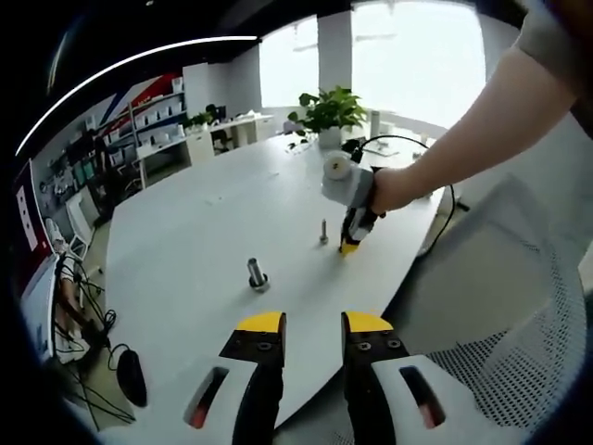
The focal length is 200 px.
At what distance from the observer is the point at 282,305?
0.987 ft

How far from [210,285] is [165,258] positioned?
18.1 cm

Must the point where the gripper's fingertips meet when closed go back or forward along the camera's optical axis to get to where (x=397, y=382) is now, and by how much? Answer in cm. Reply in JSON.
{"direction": "back", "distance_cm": 7.9}

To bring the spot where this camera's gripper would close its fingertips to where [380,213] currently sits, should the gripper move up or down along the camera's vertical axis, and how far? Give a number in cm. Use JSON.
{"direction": "up", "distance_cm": 7.0}

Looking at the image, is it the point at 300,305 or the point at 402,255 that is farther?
the point at 402,255

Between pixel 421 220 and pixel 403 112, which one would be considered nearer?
pixel 421 220

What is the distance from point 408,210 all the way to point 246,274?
0.452 m

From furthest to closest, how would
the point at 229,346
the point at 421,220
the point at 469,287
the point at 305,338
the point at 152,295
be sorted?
1. the point at 421,220
2. the point at 152,295
3. the point at 305,338
4. the point at 469,287
5. the point at 229,346

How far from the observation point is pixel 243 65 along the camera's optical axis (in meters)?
3.560

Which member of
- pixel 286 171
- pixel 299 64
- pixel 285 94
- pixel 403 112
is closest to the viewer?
pixel 286 171

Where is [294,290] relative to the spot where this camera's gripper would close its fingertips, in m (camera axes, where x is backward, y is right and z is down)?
(-0.200, -0.026, 0.060)

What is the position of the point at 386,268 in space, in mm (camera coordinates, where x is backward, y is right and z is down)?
(-353, 147, 81)

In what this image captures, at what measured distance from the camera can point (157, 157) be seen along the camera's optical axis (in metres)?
3.554

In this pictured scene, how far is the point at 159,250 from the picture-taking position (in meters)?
0.407

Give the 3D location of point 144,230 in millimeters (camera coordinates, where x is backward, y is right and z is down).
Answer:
(-483, -560, 14)

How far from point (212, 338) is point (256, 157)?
2.958ft

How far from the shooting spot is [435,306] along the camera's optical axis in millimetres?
232

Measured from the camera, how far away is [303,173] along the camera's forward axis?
734mm

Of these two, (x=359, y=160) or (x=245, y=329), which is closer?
(x=245, y=329)

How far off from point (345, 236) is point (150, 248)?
0.516m

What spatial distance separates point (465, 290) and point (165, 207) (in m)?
0.874

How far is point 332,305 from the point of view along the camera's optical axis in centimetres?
29.9

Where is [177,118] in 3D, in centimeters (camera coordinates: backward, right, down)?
(-378.6, -359.4, -291.1)

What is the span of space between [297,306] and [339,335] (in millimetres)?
83

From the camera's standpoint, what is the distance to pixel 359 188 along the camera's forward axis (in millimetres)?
269

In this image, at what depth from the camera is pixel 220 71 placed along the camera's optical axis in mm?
3848

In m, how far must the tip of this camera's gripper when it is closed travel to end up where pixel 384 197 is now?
0.205
